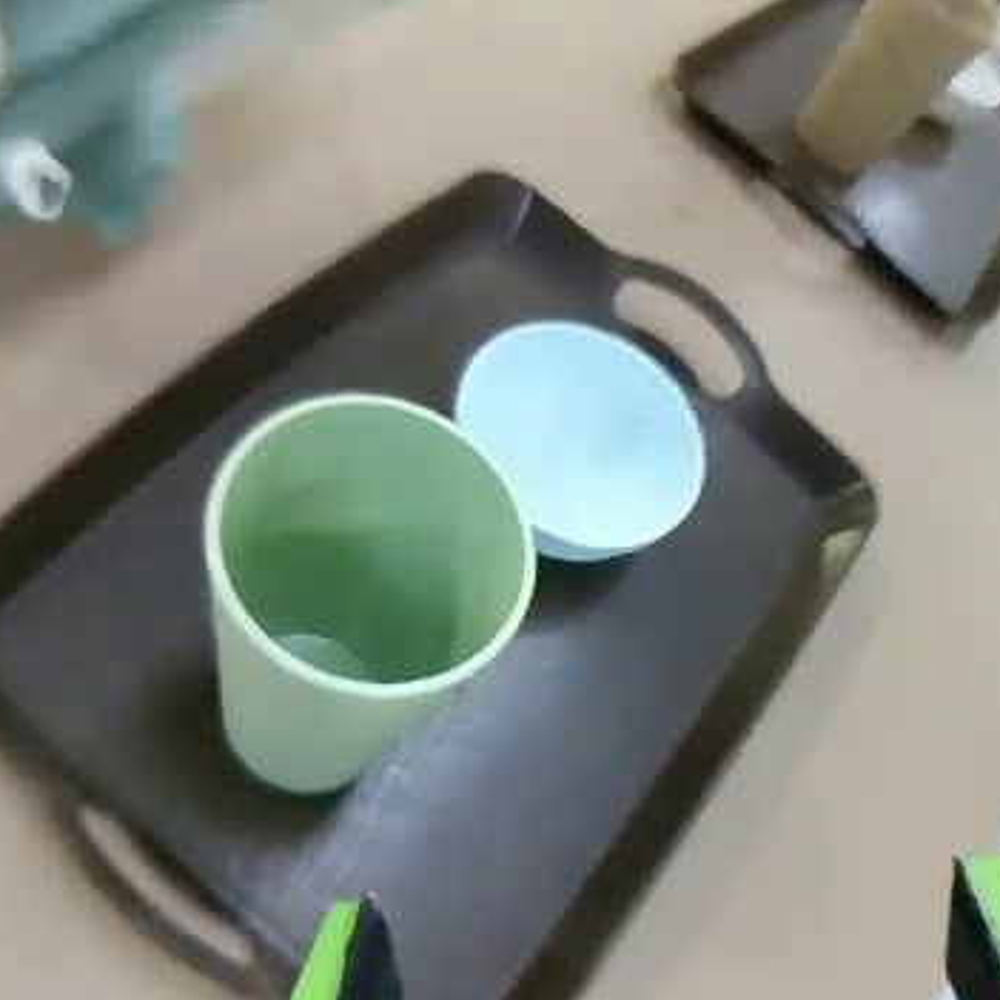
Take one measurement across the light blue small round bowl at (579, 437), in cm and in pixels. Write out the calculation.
Real span ≈ 11.4 cm
Edges: (519, 325), (654, 540)
Apparent span = √((654 − 519)² + (540 − 325)²) = 254 px
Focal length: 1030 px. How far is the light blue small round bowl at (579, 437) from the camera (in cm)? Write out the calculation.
Depth = focal length × real span / apparent span = 1030 × 11.4 / 254 = 46.2 cm
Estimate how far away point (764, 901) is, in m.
0.447
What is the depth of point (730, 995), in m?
0.422
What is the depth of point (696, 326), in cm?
57.7
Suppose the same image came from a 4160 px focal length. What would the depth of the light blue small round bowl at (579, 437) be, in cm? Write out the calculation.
Depth = focal length × real span / apparent span = 4160 × 11.4 / 254 = 186.7 cm
